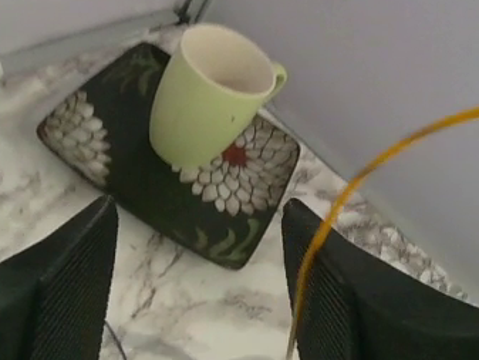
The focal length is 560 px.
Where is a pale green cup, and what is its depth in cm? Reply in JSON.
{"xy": [213, 63], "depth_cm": 46.3}
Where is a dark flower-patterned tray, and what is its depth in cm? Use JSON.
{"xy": [216, 208], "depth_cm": 47.0}
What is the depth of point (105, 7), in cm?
60.3
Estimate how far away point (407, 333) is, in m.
0.06
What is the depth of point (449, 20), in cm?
55.0
